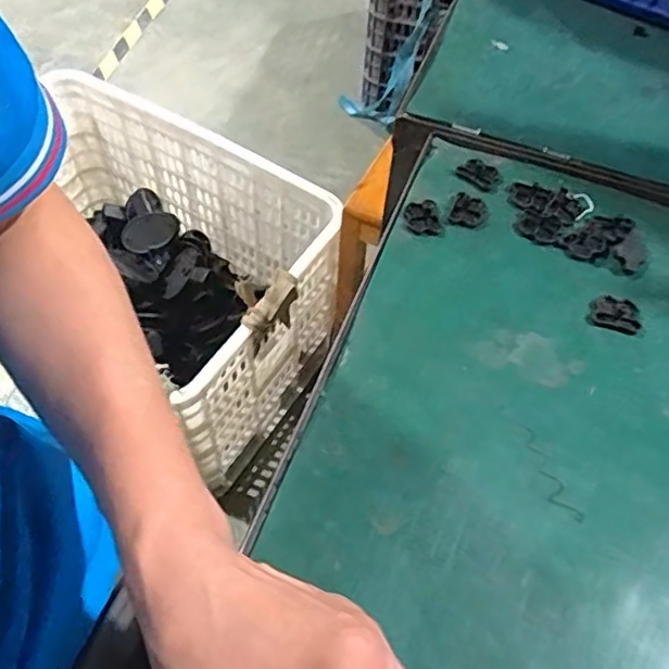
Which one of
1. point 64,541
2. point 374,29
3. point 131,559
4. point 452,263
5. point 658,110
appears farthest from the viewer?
point 374,29

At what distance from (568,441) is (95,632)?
11.66 inches

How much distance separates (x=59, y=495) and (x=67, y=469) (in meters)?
0.015

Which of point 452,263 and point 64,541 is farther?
point 452,263

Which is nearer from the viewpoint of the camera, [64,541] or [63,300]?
[63,300]

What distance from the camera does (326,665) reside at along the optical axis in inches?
8.23

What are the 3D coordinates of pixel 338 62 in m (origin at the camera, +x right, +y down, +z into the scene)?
(0.010, -0.738, 1.746)

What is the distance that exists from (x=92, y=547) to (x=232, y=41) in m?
1.776

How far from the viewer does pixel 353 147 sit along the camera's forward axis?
1632mm

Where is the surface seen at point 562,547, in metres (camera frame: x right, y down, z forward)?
(0.124, 0.117, 0.352)

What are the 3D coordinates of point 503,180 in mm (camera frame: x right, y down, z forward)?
(130, -118, 496)

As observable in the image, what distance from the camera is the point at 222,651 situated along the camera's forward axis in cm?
21.5

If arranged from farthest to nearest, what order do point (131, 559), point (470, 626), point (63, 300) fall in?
point (470, 626)
point (63, 300)
point (131, 559)

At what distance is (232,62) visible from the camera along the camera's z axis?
185.9 centimetres

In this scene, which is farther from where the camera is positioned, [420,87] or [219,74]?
[219,74]

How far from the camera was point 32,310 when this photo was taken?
30.1cm

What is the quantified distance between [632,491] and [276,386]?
762 millimetres

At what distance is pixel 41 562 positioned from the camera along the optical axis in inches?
14.43

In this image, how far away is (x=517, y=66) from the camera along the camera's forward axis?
598mm

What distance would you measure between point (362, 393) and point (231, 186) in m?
0.764

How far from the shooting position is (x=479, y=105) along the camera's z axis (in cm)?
56.6

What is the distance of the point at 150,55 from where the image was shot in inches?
75.74

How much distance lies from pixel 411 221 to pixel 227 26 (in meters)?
1.655
